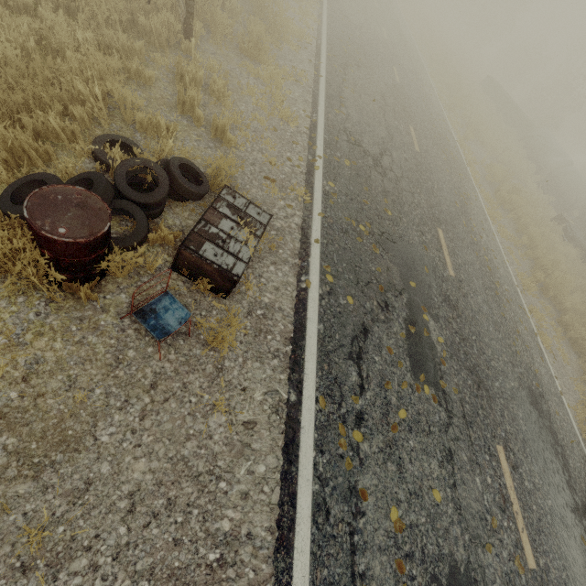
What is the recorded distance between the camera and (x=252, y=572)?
2.64 metres

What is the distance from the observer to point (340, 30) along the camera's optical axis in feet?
37.6

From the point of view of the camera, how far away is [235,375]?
341 centimetres

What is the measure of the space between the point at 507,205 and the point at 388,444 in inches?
522

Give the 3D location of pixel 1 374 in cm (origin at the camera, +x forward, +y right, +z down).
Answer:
(242, -241, 68)

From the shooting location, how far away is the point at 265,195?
511cm

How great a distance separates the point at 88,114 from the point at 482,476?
755 cm

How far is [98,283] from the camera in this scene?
10.2 feet

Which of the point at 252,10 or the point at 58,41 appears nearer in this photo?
the point at 58,41

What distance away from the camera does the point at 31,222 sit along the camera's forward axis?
2.26m

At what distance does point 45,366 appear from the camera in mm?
2586

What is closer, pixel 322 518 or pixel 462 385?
pixel 322 518

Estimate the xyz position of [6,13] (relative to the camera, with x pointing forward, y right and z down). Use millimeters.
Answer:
(4121, -4025, -3934)

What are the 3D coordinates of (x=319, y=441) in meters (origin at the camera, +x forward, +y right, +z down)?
(3.39, 0.30, 1.72)

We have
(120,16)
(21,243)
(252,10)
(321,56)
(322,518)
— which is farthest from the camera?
(321,56)

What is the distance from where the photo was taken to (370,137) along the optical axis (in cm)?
804

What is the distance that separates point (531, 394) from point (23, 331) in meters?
8.47

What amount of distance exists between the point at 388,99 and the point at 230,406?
11.6 metres

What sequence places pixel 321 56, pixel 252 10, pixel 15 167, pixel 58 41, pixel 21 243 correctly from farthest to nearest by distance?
1. pixel 321 56
2. pixel 252 10
3. pixel 58 41
4. pixel 15 167
5. pixel 21 243

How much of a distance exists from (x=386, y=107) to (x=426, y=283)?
719cm

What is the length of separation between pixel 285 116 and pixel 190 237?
4618 millimetres

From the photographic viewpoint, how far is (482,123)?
58.5 ft

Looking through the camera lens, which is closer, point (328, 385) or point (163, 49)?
point (328, 385)
